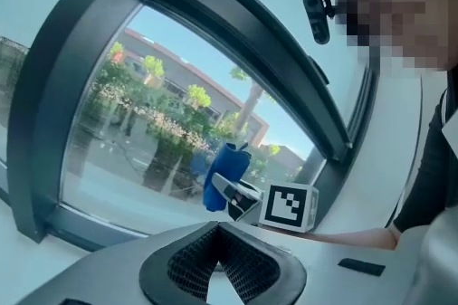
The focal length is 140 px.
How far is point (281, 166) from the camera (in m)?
0.50
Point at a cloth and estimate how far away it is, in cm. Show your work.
Position in the image: (225, 173)
Opposite edges: (210, 167), (238, 182)
Apparent size = sqrt((238 - 210)^2 + (182 - 167)^2) = 32 px
Actual size ≈ 6.7 cm
Depth = focal length * actual size / apparent size = 140 * 6.7 / 32 = 29.3 cm
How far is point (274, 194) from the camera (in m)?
0.18
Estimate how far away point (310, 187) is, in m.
0.16
